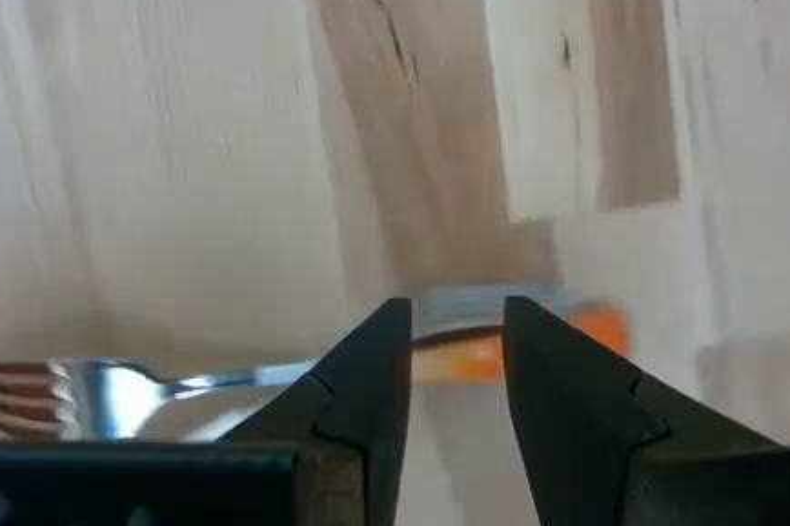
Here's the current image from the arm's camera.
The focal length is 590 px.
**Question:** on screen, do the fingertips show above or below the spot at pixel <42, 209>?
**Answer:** The fingertips appear below the spot at pixel <42, 209> in the photo.

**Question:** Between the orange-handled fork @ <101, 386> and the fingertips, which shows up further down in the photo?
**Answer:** In the photo, the orange-handled fork @ <101, 386> appears further down.

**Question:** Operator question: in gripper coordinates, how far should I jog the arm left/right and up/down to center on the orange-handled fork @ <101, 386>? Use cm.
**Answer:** Move 9.0 cm to the left and 3.5 cm down.

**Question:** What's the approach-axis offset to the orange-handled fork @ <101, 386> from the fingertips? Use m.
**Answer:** The orange-handled fork @ <101, 386>: 0.029 m.

